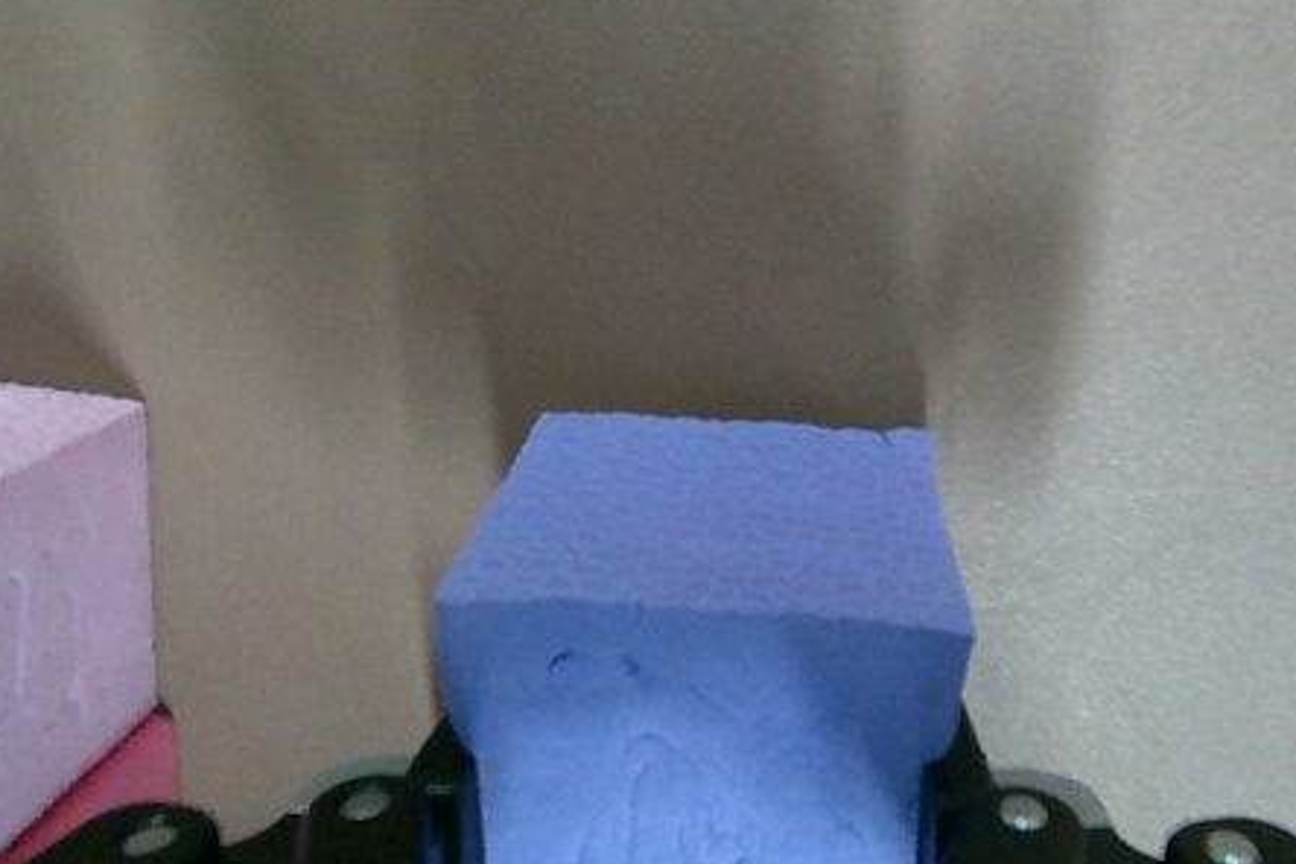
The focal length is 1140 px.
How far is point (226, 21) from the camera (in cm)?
17.6
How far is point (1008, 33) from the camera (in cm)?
16.4
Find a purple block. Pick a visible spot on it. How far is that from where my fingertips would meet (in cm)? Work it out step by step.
Where the fingertips would meet: at (717, 746), depth ≈ 16.4 cm
Purple block: at (704, 626), depth ≈ 12.0 cm
Ahead = object depth - fingertip depth = 12.0 - 16.4 = -4.4 cm
Right of the fingertips ≈ 0.1 cm
Down from the fingertips ≈ -3.0 cm
Total distance = sqrt(ahead^2 + right^2 + down^2) = sqrt((-4.4)^2 + 0.1^2 + (-3.0)^2) = 5.3 cm
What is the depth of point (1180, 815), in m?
0.194
